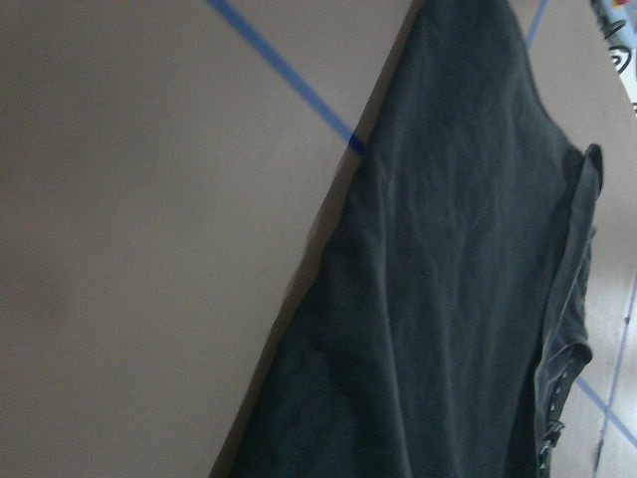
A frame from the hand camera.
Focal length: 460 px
In this image, the depth of the surface at x=78, y=358 is roughly 199 millimeters.
The surface at x=236, y=366 appears at a camera distance of 246 millimeters.
The depth at the surface at x=318, y=267 is 283 millimeters.
Looking at the surface at x=425, y=332 and the surface at x=553, y=274, what sits nearer the lens is the surface at x=425, y=332.
